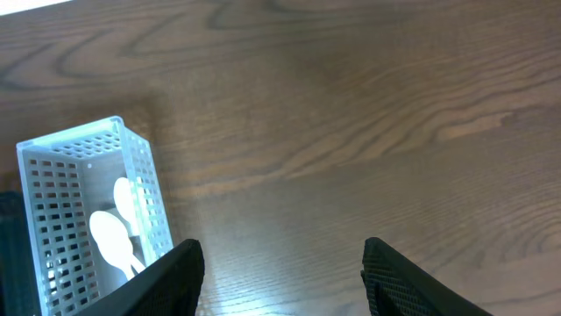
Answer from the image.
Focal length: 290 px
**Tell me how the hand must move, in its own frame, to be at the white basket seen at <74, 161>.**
Left 283 mm, then down 96 mm, then forward 278 mm.

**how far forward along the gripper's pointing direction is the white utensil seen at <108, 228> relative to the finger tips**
227 mm.

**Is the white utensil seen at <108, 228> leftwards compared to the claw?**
Yes.

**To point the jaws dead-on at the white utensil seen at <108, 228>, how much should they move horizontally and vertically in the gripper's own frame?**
Left 226 mm, then down 171 mm.

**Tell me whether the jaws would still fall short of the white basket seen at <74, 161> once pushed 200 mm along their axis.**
Yes.

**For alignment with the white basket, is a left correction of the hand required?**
Yes.

